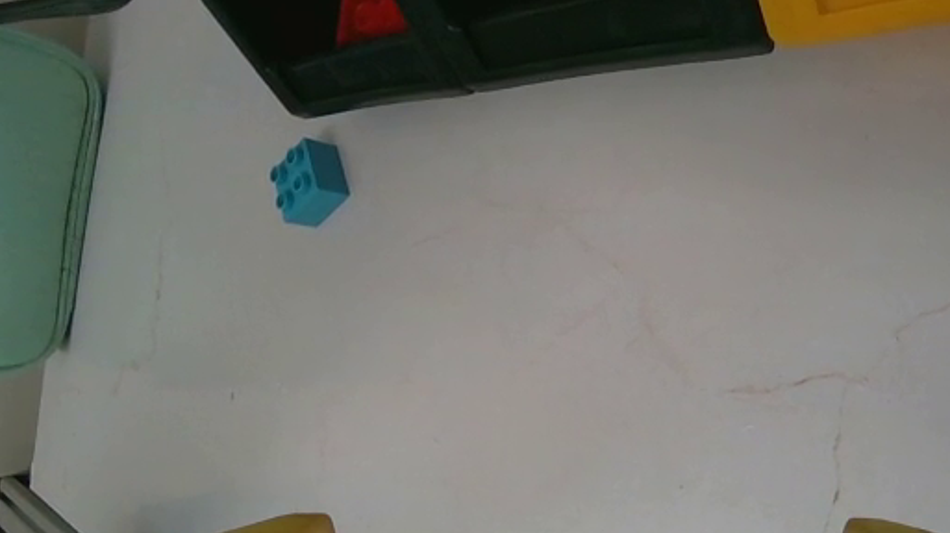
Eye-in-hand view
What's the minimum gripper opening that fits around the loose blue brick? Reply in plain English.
I'd estimate 3.7 centimetres.
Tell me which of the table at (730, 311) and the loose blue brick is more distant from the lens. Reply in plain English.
The loose blue brick is the more distant one.
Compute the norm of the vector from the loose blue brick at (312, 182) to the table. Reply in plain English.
Looks like 22.4 centimetres.
